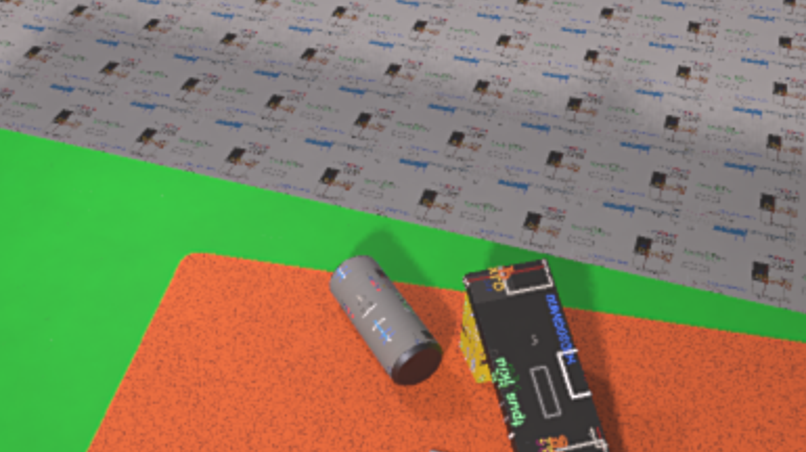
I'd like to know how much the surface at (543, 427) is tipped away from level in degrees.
Roughly 25 deg
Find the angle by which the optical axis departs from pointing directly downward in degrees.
Roughly 49 deg
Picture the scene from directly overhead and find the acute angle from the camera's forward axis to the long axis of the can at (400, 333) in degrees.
Roughly 31 deg
